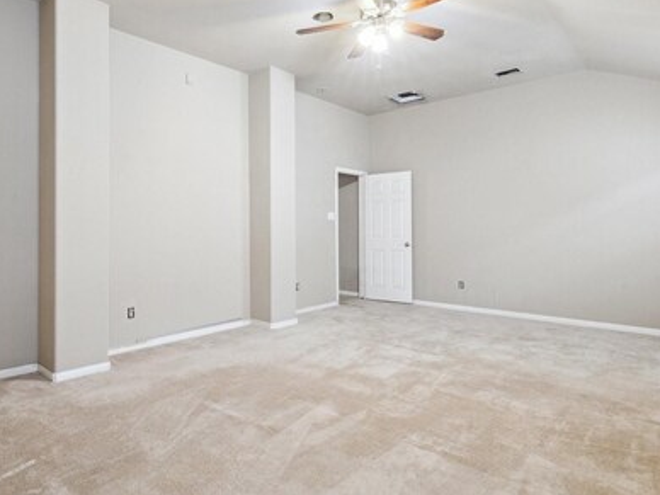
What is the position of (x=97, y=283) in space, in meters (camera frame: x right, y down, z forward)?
(-1.99, 0.31, 3.86)

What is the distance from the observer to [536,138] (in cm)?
677

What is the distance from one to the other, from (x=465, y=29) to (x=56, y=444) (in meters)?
4.78

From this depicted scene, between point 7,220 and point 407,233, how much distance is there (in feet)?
18.6

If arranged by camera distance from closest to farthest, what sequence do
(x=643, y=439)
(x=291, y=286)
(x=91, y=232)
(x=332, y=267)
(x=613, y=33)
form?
(x=643, y=439) < (x=91, y=232) < (x=613, y=33) < (x=291, y=286) < (x=332, y=267)

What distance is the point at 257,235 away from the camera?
230 inches

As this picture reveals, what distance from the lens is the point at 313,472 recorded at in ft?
8.16

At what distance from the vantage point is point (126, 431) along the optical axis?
280 cm

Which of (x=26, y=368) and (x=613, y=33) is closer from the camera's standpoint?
(x=26, y=368)

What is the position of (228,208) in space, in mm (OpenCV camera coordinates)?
(-1237, -470, 5638)

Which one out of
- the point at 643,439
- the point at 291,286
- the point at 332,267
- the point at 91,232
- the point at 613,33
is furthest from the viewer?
the point at 332,267

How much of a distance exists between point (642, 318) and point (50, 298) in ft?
20.8

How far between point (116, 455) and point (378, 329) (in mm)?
3800

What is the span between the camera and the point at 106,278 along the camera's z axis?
393 cm

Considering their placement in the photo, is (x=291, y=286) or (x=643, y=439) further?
(x=291, y=286)

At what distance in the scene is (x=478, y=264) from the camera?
725 cm

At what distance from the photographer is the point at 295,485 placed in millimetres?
2342

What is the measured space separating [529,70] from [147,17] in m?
4.57

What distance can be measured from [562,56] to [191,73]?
413 centimetres

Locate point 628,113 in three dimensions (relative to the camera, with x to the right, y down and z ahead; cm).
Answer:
(339, -157, 616)

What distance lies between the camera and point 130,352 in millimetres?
4471

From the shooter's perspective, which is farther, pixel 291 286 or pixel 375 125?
pixel 375 125

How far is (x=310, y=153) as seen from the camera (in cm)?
706
